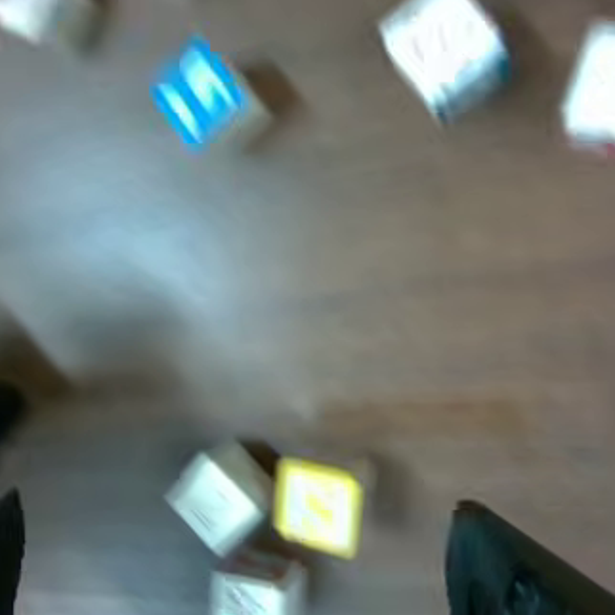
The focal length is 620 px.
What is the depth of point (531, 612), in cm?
6.9
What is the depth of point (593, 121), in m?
0.20
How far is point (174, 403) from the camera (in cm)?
29.4
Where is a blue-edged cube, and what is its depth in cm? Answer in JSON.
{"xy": [209, 104], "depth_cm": 24.8}
